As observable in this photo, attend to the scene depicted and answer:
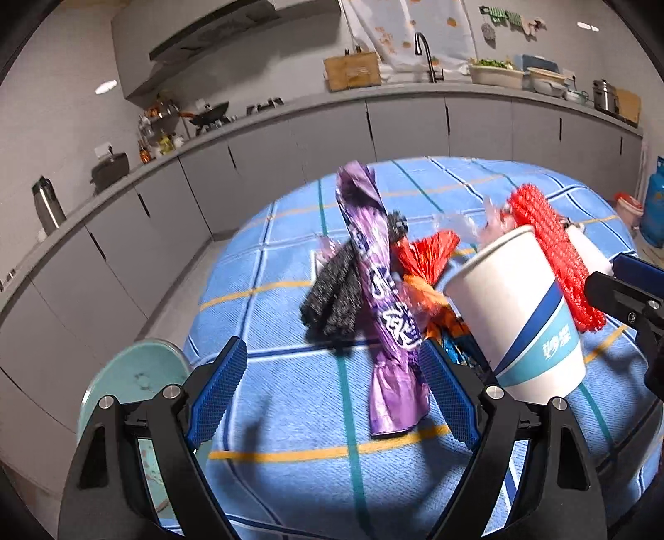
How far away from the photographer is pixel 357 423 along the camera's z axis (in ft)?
0.422

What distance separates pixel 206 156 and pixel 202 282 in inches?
31.23

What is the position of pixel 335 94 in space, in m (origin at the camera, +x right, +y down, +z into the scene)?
(0.013, -0.904, 1.072)

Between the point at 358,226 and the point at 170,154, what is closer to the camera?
the point at 358,226

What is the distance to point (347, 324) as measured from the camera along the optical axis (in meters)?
0.156

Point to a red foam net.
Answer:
[556,258]

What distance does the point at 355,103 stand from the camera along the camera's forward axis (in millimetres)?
1103

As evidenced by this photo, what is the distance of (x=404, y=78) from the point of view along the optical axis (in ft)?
4.491

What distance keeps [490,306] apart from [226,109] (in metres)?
1.922

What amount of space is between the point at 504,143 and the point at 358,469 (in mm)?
1617

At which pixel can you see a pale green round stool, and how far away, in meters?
[133,382], 0.249 meters

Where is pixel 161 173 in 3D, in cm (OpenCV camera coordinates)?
(-104.5, -61.2, 122.6)

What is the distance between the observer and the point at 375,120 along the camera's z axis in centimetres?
115.2

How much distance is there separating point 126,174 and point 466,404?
1790mm

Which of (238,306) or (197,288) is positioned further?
(197,288)

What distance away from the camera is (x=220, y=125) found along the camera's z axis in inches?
54.17

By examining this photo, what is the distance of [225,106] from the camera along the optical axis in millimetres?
1383

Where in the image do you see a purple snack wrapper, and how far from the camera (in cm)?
(384,299), 14.5 cm

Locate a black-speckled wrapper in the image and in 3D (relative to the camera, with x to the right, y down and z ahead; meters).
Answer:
(334,293), at (0.001, 0.013, 0.165)

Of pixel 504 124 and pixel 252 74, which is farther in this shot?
pixel 252 74

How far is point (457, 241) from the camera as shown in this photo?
0.206 metres

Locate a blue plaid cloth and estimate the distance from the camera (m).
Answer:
[291,416], 0.137 m

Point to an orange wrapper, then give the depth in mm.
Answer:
(428, 262), 206 mm
